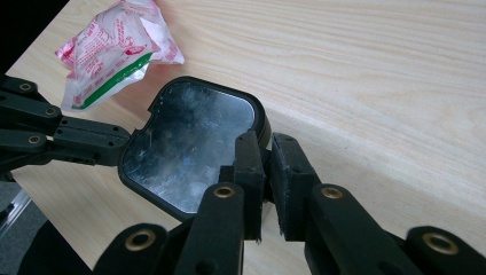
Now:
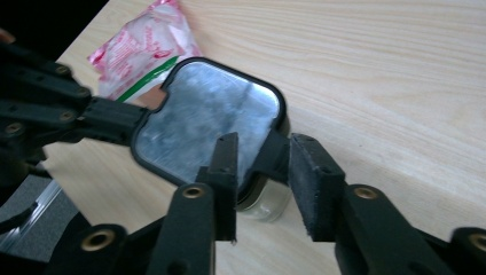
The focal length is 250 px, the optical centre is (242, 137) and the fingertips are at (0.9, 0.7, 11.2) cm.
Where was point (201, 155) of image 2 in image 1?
[177, 171]
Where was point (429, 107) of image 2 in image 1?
[415, 107]
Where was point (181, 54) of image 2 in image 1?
[156, 50]
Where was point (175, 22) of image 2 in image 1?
[150, 14]
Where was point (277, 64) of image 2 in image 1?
[259, 61]
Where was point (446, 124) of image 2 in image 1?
[432, 124]
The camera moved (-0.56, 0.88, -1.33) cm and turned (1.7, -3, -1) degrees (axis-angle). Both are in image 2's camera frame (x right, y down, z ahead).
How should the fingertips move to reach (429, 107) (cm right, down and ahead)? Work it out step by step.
Match in image 1: (415, 107)
Lens distortion: small
Without the rotation = (415, 107) rotated by (-1.7, 3, 1) degrees = (435, 117)
Shift in y = 117 - 107 = 10 px
Pixels from centre = 117 - 137 = -20 px
Depth = (focal length × move down - pixels from centre × move ahead) / shift = (250 × 0.88 - (-20) × (-1.33)) / 10 = (220 - 26.6) / 10 = 193.4 / 10 = 19.3 cm
Right of the camera ≈ 14.6 cm
Down from the camera ≈ -2.4 cm
Offset = (right, down, depth) - fingertips = (14.6, -2.4, 19.3) - (0.9, 0.7, 11.2) = (13.7, -3.1, 8.1) cm
Between the fingers? no
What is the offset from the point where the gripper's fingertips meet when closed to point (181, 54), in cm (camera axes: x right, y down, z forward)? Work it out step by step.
Match in image 1: (156, 50)
Lens distortion: small
Without the rotation = (156, 50) rotated by (-1.7, 3, 1) degrees = (173, 58)
Shift in x = 173 - 181 = -8 px, too small to triangulate
Depth by eye ≈ 25.4 cm
Right of the camera = (x - centre x) × depth / focal length = (181 - 242) × 25.4 / 250 = -6.2 cm
Down from the camera = (y - centre y) × depth / focal length = (54 - 137) × 25.4 / 250 = -8.4 cm
Offset = (right, down, depth) - fingertips = (-6.2, -8.4, 25.4) - (0.9, 0.7, 11.2) = (-7.1, -9.1, 14.2) cm
Between the fingers? no
